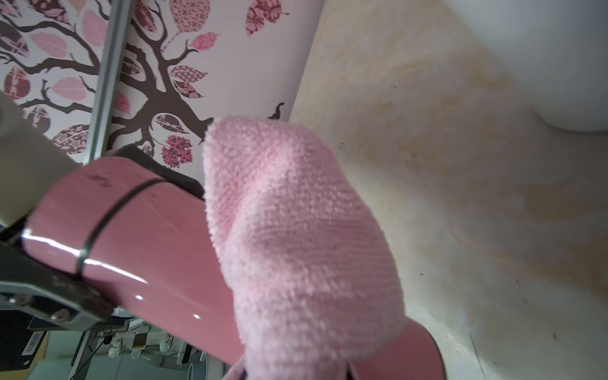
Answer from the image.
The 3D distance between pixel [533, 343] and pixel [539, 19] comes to 7.5 inches.
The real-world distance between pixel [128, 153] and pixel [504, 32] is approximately 8.4 inches.
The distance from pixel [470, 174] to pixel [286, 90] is 22.7 inches.
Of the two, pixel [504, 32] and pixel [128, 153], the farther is pixel [128, 153].
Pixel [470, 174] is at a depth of 8.1 inches.
